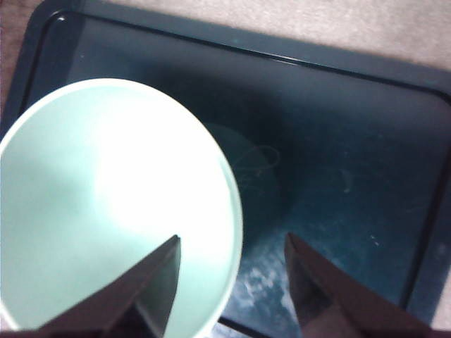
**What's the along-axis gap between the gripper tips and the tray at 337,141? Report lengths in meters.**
~0.049 m

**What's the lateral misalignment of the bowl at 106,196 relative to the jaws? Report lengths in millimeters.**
Left by 74 mm

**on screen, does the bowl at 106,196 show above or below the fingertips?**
Above

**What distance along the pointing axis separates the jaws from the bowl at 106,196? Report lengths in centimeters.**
~6.3 cm

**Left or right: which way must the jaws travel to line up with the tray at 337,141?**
Right

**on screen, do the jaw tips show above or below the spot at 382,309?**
Above

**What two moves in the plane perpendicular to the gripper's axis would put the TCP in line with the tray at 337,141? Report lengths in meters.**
Right by 0.052 m, up by 0.027 m

